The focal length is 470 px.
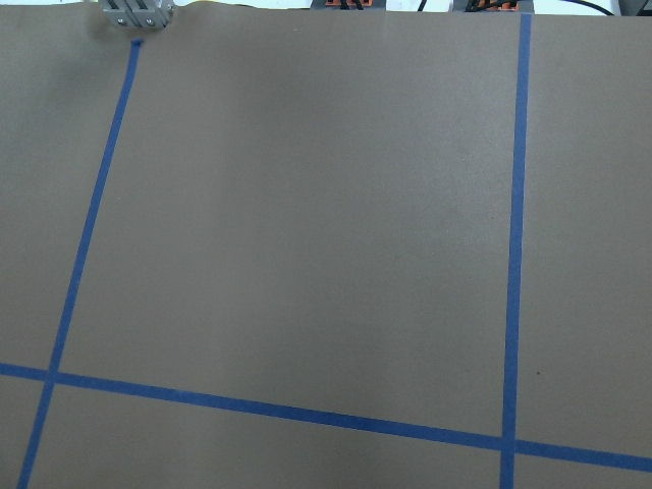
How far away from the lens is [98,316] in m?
0.43

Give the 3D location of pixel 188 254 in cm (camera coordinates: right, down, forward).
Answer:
(-12.8, 1.1, 43.8)

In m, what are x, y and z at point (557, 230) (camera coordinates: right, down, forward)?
(0.198, -0.010, 0.403)

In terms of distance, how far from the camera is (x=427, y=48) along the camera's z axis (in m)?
0.47

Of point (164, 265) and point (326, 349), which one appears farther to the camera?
point (164, 265)

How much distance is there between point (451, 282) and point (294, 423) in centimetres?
17.6

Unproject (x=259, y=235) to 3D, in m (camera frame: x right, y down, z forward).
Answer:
(-0.062, -0.006, 0.434)

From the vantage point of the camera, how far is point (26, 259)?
1.498ft

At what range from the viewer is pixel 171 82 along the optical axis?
49.1 centimetres

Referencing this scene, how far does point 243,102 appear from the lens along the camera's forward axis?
0.47 meters

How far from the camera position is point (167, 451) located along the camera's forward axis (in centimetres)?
39.2

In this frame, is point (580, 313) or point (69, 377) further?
point (69, 377)

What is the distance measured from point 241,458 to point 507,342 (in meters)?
0.24

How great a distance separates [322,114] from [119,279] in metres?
0.25

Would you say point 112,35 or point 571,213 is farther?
point 112,35

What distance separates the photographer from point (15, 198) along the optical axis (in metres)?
0.48

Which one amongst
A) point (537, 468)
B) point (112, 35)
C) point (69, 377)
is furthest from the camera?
point (112, 35)

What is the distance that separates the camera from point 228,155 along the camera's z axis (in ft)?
1.51

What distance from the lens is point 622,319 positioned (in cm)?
37.8

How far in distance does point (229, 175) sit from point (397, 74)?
192 millimetres

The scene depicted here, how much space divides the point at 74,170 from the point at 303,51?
0.26 m

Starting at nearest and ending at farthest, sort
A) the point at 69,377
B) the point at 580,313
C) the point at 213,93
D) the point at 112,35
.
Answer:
the point at 580,313, the point at 69,377, the point at 213,93, the point at 112,35

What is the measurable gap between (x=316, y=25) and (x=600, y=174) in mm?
310
